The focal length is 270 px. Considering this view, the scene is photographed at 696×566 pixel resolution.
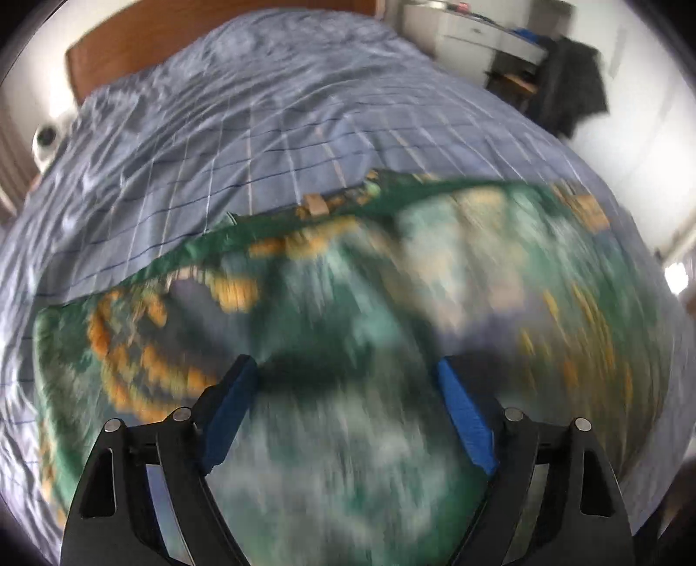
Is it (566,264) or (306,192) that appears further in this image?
(306,192)

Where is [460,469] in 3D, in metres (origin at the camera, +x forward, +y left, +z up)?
(0.085, -0.048, -0.075)

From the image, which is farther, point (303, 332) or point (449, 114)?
point (449, 114)

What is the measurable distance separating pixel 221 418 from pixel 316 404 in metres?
0.04

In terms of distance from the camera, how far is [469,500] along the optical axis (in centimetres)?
7.7

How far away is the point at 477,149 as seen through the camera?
0.31 metres

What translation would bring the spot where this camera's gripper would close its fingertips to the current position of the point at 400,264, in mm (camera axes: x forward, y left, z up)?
(6, -29, 47)

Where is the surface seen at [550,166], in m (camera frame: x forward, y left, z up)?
(0.304, -0.332, 0.195)

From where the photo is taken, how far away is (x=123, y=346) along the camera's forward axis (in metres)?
0.11

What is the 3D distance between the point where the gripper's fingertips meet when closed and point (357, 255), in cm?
5.1

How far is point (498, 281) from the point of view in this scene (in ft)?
0.43

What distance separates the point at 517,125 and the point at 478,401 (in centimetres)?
55.4

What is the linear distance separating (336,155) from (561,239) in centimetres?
25.7

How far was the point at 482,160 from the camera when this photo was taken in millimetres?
300

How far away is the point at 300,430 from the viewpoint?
0.320 feet

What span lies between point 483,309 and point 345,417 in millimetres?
84

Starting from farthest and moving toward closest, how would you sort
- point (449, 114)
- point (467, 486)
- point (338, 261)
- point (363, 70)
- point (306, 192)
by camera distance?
point (363, 70) > point (449, 114) > point (306, 192) > point (338, 261) > point (467, 486)

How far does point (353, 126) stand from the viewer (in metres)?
0.33

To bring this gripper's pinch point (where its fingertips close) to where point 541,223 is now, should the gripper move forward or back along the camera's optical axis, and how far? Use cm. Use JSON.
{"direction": "forward", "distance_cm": 3.0}

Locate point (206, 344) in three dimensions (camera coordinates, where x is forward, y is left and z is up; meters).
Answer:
(0.116, 0.066, -0.027)

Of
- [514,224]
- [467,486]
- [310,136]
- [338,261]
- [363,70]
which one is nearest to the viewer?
[467,486]

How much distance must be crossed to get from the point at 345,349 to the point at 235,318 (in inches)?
2.15

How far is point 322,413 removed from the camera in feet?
0.33

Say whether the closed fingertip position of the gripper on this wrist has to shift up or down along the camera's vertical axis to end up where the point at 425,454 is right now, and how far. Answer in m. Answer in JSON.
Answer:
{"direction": "down", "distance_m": 0.032}

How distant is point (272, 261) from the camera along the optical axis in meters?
0.13

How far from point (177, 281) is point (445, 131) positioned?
0.40m

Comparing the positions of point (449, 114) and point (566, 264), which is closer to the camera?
point (566, 264)
